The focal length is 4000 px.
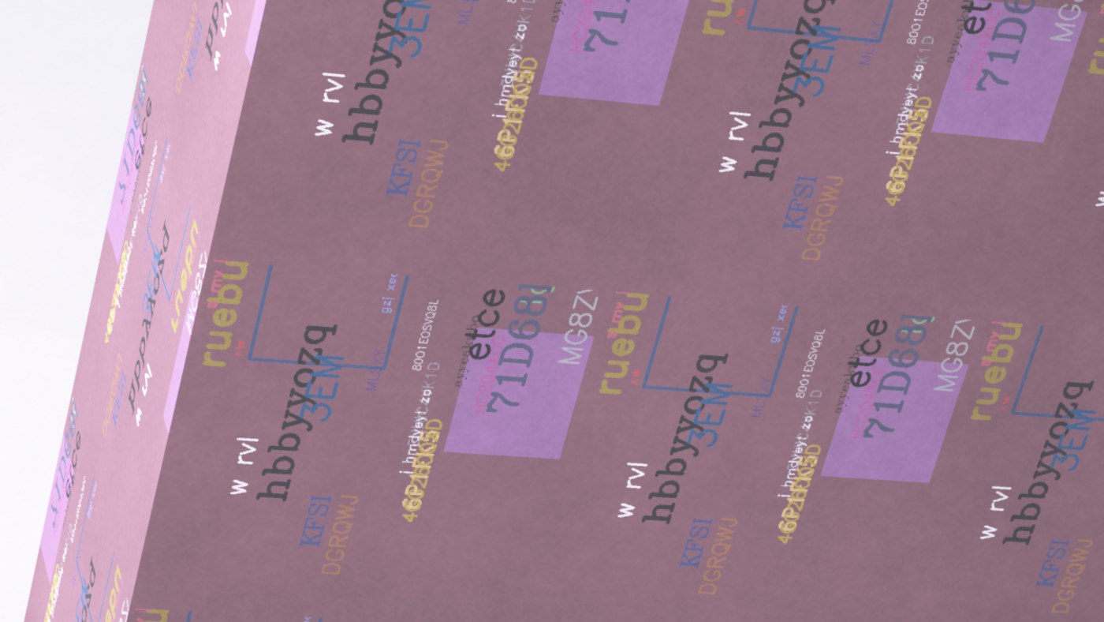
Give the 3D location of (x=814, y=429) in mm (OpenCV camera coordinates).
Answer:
(41, 18, 623)

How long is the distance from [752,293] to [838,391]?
0.025 m

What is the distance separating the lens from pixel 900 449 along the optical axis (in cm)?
63.0

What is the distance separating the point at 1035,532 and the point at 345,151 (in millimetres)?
141

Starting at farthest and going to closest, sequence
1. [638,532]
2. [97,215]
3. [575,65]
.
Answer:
[97,215] > [638,532] > [575,65]

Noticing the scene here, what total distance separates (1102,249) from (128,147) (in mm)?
154

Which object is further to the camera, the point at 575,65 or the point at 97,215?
the point at 97,215

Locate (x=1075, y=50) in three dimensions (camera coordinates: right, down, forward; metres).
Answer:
(0.078, -0.039, 0.597)

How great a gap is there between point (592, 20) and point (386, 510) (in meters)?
0.087

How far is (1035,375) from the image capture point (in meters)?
0.628

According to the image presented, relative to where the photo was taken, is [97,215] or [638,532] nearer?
[638,532]

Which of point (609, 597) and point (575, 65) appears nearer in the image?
point (575, 65)

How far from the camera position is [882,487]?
633 mm

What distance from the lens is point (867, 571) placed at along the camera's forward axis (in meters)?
0.641

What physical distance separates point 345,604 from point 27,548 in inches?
5.94

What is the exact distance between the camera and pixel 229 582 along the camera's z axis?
2.005 ft

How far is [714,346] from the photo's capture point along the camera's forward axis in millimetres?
610

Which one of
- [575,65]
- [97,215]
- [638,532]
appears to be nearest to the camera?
[575,65]

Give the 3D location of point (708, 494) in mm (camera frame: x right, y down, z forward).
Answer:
(24, 29, 625)

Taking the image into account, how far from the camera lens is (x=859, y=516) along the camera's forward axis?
2.083ft

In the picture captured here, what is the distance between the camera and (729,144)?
591 mm

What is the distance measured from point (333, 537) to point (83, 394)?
61 mm

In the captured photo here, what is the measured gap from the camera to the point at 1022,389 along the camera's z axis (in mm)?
629
